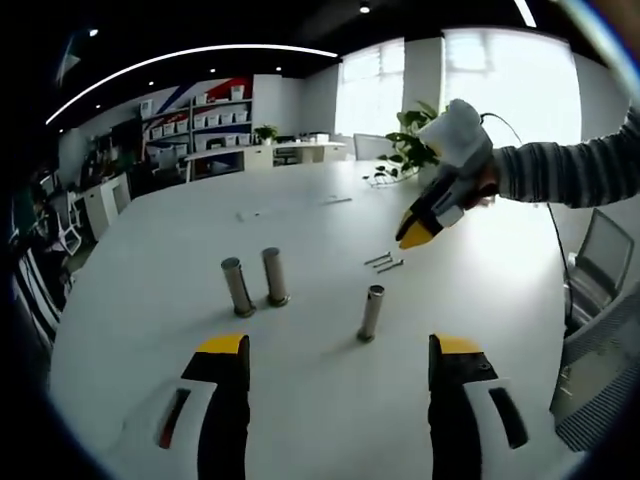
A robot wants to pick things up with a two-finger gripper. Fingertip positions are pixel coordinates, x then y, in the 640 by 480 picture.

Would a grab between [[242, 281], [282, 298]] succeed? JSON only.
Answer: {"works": false, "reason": "slips"}

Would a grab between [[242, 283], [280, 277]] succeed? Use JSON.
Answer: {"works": false, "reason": "blocked"}

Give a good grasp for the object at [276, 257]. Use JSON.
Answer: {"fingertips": [[255, 279], [293, 274]]}

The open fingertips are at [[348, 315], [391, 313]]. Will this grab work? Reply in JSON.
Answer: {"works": true}

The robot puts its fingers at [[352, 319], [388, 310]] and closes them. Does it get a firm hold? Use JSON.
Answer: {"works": true}

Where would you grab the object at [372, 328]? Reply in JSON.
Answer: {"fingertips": [[352, 310], [390, 318]]}

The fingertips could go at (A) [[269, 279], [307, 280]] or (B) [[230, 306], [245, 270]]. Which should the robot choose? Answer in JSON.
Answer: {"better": "B", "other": "misses"}

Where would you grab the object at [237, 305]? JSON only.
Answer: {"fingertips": [[220, 284], [255, 289]]}

